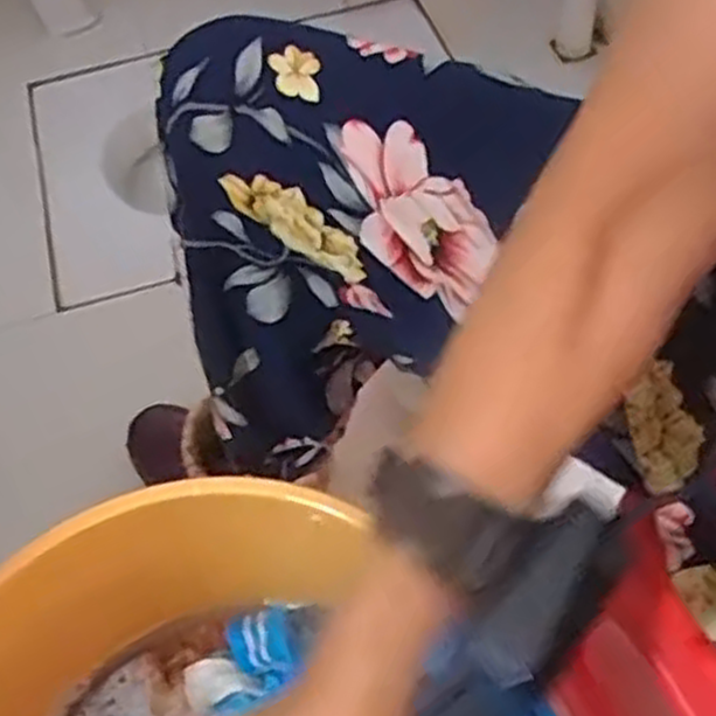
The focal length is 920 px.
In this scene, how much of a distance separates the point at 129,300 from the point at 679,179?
812 millimetres

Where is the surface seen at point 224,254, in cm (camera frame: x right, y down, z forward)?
(-8.1, -6.3, 55.6)

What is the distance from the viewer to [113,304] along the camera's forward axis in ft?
3.408

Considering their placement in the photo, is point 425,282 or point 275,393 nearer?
point 425,282

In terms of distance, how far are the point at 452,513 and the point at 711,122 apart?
169mm

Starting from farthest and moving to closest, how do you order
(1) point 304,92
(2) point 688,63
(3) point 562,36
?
(3) point 562,36, (1) point 304,92, (2) point 688,63

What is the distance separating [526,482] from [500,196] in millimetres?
177

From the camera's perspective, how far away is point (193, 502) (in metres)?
0.537

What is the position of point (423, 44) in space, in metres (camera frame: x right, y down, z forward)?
(0.100, -0.480, 1.375)

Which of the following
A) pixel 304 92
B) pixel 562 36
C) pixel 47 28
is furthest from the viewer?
pixel 47 28

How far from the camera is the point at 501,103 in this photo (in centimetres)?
47.5

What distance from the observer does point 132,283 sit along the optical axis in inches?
41.63

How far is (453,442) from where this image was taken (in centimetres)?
35.4

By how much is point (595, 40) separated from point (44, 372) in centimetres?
82.2

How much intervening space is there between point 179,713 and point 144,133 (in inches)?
31.89

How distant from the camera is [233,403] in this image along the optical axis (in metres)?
0.610

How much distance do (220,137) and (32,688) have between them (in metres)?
0.338

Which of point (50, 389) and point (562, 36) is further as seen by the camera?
point (562, 36)

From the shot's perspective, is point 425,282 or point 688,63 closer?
point 688,63

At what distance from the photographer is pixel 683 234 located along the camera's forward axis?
0.332 metres

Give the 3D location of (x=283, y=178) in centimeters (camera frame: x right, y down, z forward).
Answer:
(-4.1, -9.8, 49.6)

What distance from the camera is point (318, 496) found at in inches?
20.29

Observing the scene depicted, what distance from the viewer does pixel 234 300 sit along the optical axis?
0.580 meters
